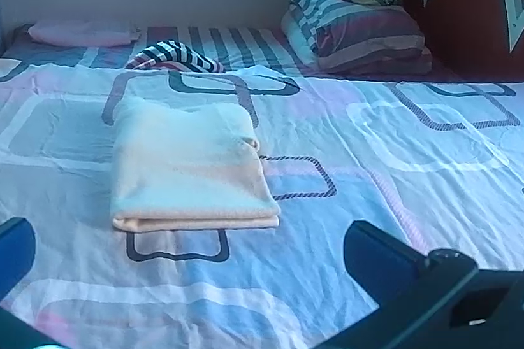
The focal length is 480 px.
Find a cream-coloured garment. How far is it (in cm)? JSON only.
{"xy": [188, 169], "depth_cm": 55.3}
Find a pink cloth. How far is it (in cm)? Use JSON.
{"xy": [83, 32], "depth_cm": 211.3}
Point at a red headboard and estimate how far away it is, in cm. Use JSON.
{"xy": [497, 16], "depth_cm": 147.8}
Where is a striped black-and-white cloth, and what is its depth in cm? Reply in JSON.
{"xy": [175, 56], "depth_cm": 139.7}
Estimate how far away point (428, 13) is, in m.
1.971
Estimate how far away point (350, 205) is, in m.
0.538
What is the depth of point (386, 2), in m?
1.801
